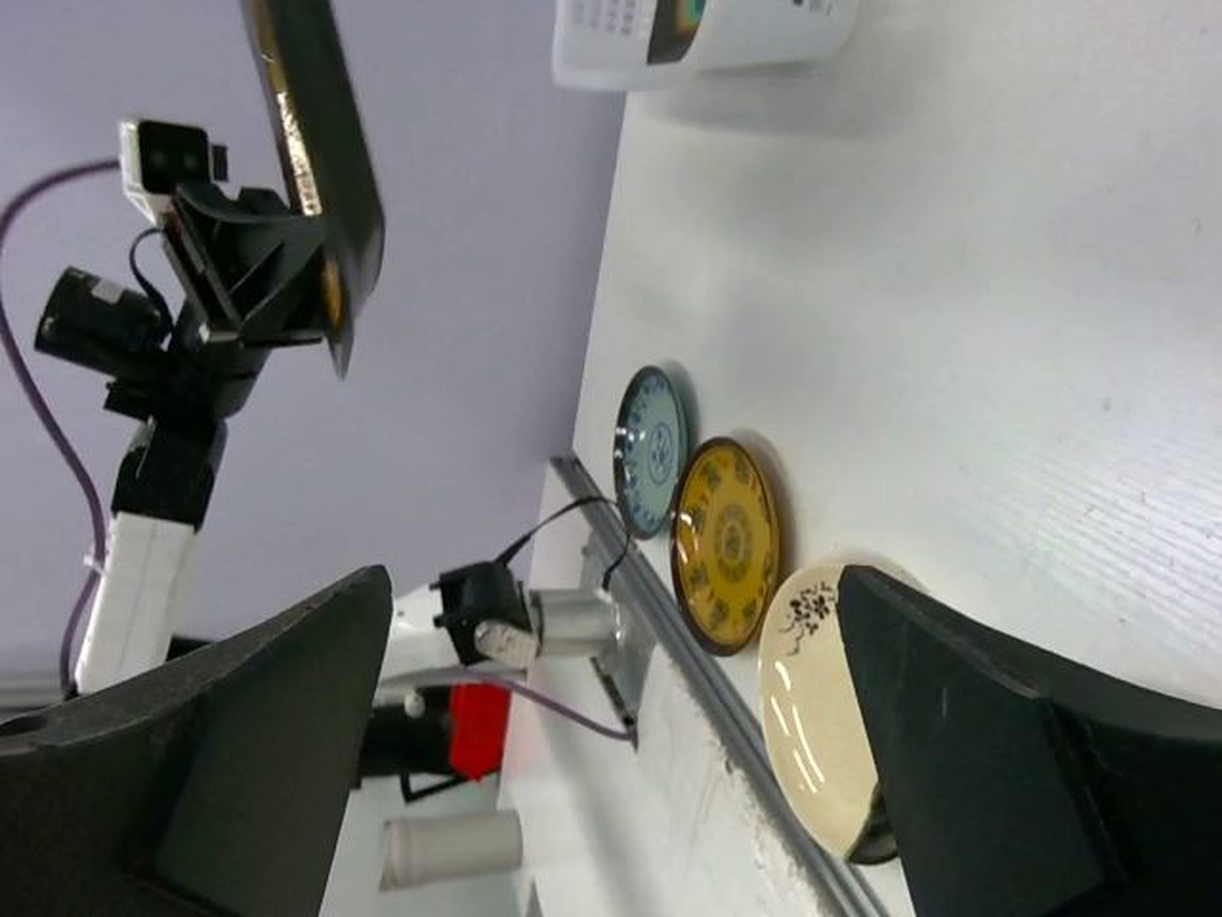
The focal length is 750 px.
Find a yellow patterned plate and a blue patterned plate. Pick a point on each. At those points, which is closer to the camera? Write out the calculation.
Yellow patterned plate: pixel (722, 526), depth ≈ 54.0 cm
Blue patterned plate: pixel (652, 425), depth ≈ 66.4 cm
Compare the depths: 54.0 < 66.4
Closer: yellow patterned plate
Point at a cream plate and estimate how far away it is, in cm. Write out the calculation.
Location: (816, 740)
Edges: (790, 577), (841, 856)
Span in pixels = sqrt((841 - 790)^2 + (856 - 577)^2) = 284 px
Physical span ≈ 14.6 cm
Distance = focal length * physical span / span in pixels = 750 * 14.6 / 284 = 38.6 cm
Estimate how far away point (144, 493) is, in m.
0.490
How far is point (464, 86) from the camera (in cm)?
76.4
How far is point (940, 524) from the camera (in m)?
0.349
